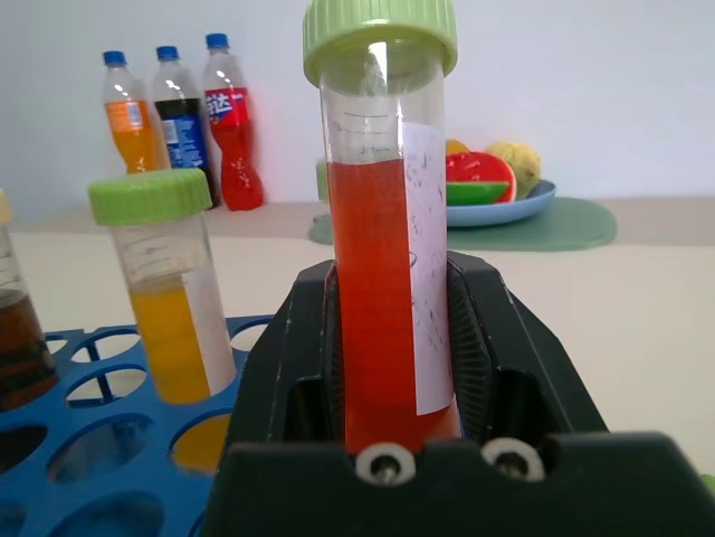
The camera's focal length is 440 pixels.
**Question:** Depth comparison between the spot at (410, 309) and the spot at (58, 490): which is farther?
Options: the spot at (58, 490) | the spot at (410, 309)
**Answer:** the spot at (58, 490)

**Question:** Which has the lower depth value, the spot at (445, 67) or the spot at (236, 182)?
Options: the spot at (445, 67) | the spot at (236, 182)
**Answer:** the spot at (445, 67)

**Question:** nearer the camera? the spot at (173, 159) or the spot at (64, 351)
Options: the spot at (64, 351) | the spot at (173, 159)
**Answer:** the spot at (64, 351)

